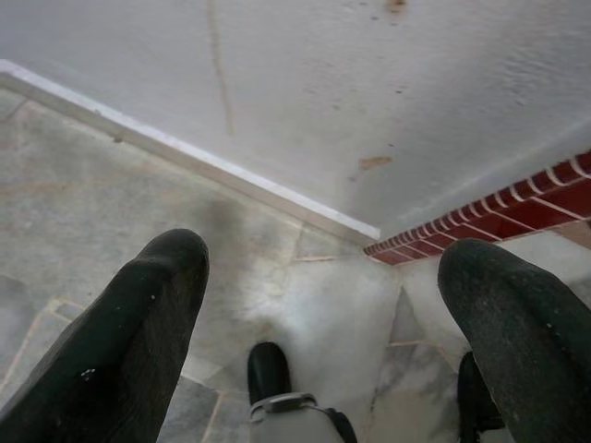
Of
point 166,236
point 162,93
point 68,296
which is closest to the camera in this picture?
point 166,236

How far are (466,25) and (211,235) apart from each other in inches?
21.88

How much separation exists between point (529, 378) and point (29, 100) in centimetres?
85.9

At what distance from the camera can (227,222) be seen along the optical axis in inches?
27.33

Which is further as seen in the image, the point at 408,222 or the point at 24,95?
the point at 24,95

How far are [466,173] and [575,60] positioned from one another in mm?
157

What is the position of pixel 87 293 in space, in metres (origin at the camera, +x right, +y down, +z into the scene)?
(-0.369, 0.122, 0.641)

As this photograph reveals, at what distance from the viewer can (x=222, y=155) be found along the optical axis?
601 mm

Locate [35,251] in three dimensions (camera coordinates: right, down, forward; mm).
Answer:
(-459, 49, 641)

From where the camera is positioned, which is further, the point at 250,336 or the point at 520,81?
the point at 250,336

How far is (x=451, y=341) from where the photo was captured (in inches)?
27.90

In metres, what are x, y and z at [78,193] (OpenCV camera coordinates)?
(-0.402, -0.054, 0.668)

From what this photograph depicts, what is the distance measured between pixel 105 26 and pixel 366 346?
0.61 metres

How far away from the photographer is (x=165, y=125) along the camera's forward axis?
575mm

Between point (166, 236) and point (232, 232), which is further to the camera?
point (232, 232)

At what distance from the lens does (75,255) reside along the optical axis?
649mm

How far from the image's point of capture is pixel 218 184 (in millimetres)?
704

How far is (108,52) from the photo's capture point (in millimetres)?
421

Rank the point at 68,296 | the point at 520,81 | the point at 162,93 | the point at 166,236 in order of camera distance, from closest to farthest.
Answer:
the point at 166,236 < the point at 520,81 < the point at 162,93 < the point at 68,296

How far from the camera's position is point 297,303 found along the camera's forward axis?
0.68 meters

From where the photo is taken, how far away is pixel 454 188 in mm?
394

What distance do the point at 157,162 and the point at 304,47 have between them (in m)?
0.49

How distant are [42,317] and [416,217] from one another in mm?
624
